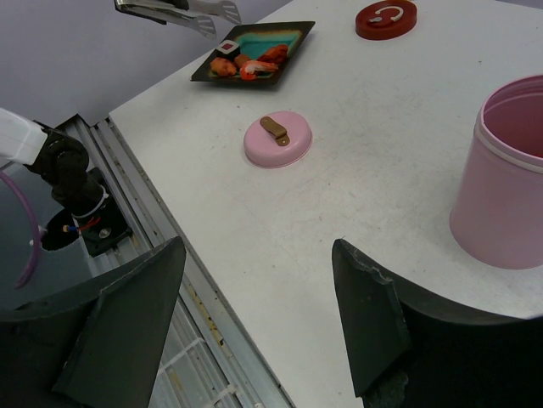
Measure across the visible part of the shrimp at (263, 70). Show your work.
Actual size ≈ 7.0 cm
Edges: (240, 70), (277, 70)
Size in the image = 277 − 240 = 37 px
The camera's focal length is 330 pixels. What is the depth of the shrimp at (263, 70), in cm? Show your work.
Depth = focal length × actual size ÷ size in the image = 330 × 7.0 ÷ 37 = 62.4 cm
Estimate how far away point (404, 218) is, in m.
0.401
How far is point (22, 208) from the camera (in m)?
0.614
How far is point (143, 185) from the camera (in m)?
0.571
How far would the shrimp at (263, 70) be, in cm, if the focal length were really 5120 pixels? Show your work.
Depth = focal length × actual size ÷ size in the image = 5120 × 7.0 ÷ 37 = 968.6 cm
